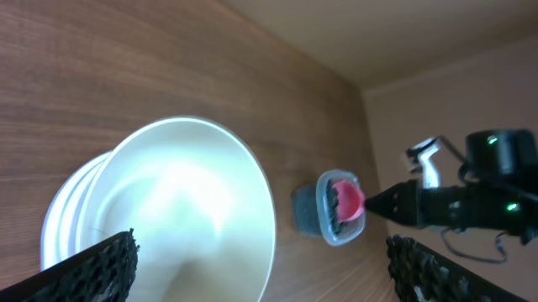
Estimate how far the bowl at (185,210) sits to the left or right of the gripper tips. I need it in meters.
Left 0.081m

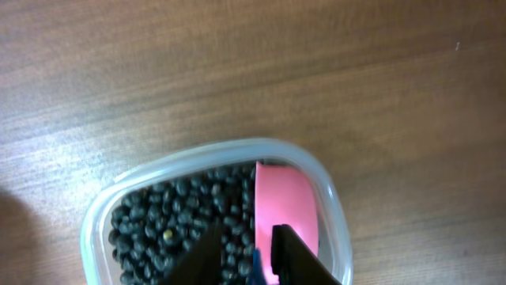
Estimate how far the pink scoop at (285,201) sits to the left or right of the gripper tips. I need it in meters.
Right 0.021m

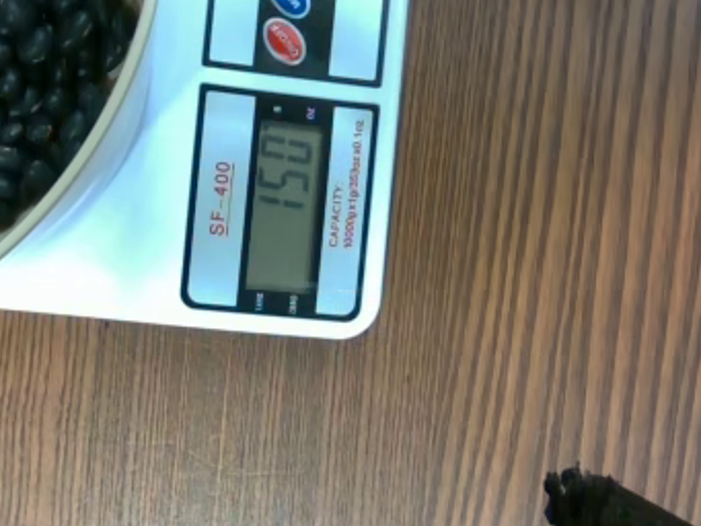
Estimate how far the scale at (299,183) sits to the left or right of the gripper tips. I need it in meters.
Right 0.012m

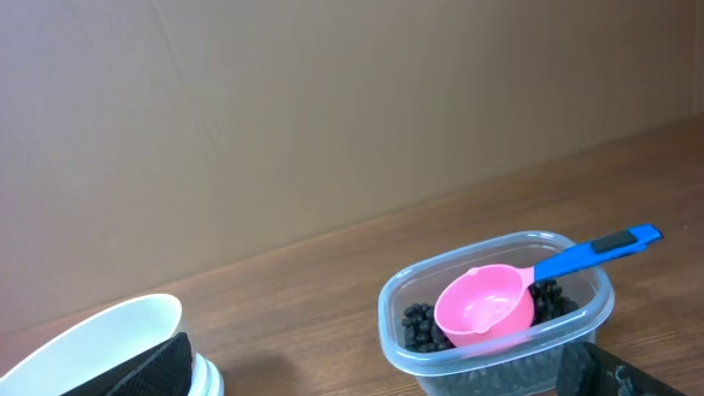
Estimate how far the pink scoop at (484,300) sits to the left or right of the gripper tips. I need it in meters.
Right 0.081m

